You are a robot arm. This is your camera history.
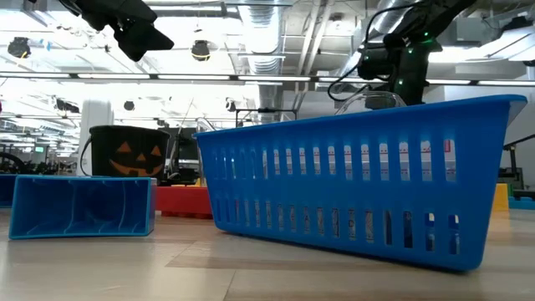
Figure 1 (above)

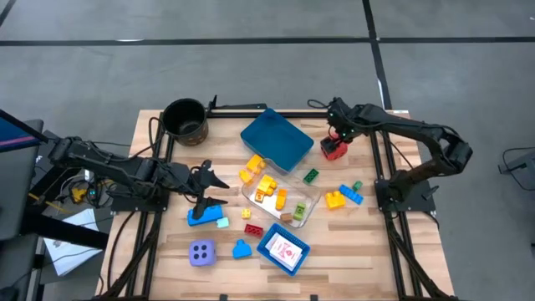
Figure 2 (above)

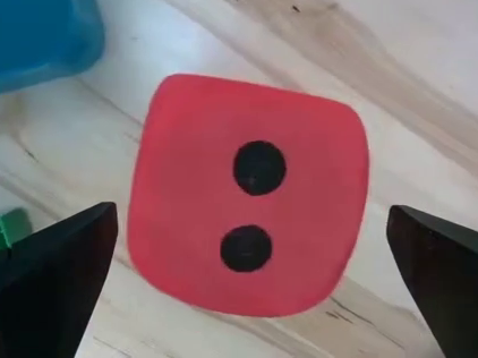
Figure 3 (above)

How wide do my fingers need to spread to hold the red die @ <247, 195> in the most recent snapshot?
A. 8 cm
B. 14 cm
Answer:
A. 8 cm
